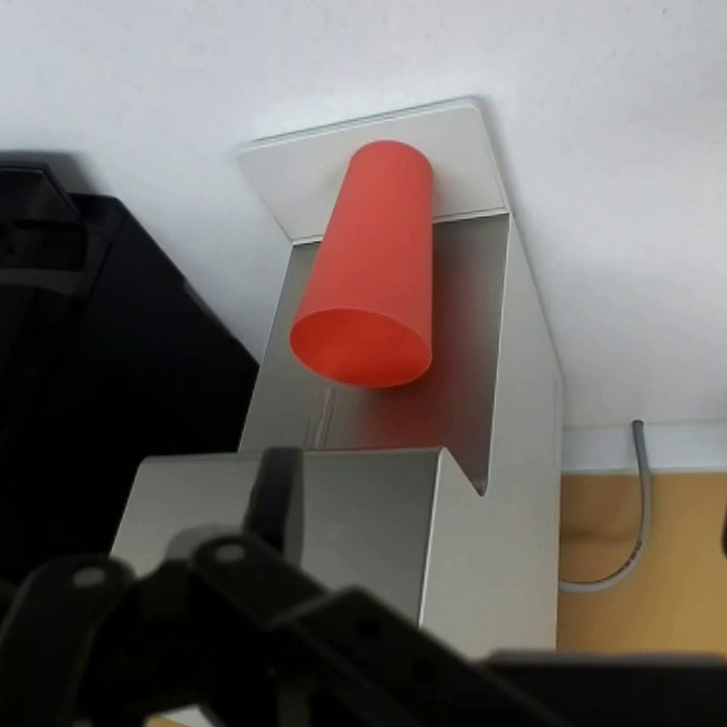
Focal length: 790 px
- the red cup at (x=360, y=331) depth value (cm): 47
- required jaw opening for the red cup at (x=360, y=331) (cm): 7
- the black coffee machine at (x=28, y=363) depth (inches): 22
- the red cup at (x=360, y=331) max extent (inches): 7
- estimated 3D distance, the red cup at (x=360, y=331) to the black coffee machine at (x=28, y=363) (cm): 26
